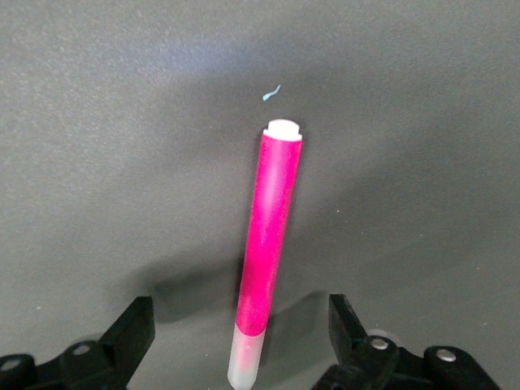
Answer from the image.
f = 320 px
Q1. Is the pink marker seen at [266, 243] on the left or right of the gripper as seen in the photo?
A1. It's right for the pink marker seen at [266, 243].

